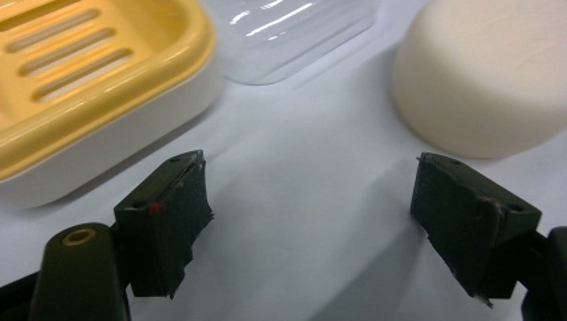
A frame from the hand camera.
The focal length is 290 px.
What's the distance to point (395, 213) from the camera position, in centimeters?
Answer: 10.5 cm
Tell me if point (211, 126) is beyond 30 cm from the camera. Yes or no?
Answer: no
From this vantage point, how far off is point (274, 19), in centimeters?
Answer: 15.0 cm
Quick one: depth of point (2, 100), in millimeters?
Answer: 116 mm
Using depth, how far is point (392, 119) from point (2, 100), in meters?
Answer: 0.160 m
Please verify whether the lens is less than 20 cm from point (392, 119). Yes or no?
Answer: yes
